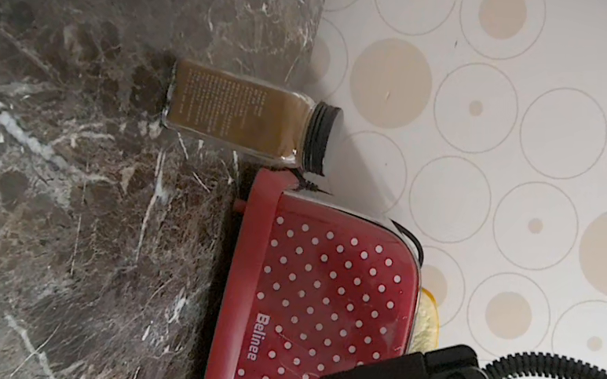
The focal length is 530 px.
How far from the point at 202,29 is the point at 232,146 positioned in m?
0.086

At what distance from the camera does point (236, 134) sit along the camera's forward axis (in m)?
0.333

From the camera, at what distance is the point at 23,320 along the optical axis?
270mm

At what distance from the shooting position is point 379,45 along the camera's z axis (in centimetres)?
68.8

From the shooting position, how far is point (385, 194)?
0.683 meters

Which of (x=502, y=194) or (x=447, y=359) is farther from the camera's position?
(x=502, y=194)

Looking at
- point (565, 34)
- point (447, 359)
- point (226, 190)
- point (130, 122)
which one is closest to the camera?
point (447, 359)

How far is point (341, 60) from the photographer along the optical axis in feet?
2.291

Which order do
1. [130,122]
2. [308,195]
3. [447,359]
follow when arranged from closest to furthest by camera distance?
[447,359], [130,122], [308,195]

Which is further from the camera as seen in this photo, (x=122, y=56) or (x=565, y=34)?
(x=565, y=34)

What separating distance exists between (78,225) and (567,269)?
0.568m

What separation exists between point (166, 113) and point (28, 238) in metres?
0.116

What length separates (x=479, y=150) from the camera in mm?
657

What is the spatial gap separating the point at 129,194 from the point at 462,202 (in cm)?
45.0

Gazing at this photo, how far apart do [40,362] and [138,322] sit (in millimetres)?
98

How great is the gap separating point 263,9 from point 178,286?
0.227 metres

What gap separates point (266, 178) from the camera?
50.4cm

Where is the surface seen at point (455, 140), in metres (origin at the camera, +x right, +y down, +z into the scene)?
(0.196, -0.058, 0.665)

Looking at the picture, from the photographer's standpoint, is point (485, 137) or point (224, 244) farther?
point (485, 137)

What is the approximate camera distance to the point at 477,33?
66.1cm

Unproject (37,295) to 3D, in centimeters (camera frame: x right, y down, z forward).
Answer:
(-13.1, 5.1, 27.6)

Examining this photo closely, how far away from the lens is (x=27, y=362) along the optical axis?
28.0cm

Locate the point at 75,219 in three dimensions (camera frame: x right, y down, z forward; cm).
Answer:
(-11.7, 1.6, 29.1)
